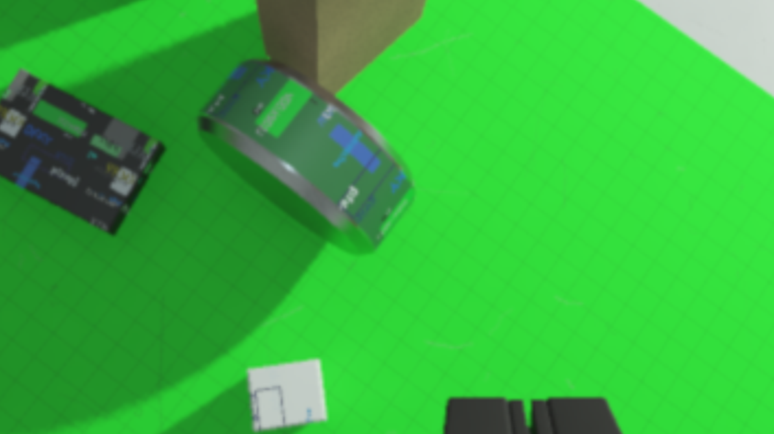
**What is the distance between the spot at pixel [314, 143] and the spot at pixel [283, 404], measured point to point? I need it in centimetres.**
9.3

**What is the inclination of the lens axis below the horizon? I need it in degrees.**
80

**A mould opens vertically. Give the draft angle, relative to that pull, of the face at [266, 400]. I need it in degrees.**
90

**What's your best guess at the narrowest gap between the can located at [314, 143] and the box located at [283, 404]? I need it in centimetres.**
4.2

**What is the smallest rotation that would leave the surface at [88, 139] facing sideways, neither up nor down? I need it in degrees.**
90

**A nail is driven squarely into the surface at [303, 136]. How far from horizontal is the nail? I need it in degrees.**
89

